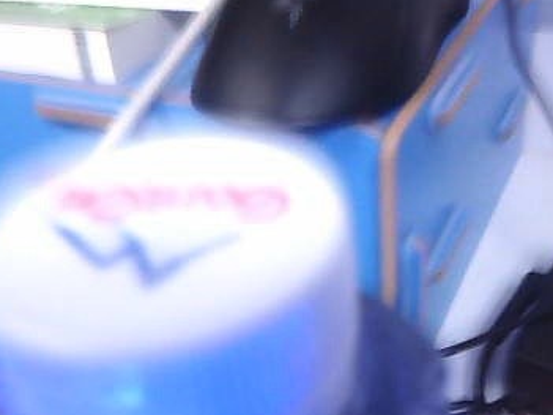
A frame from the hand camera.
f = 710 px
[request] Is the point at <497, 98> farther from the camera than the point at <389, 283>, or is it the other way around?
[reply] point at <497, 98>
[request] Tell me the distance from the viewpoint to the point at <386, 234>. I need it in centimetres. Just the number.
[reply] 21.3
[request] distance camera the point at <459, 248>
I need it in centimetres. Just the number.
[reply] 28.5
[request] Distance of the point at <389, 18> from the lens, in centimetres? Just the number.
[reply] 21.8
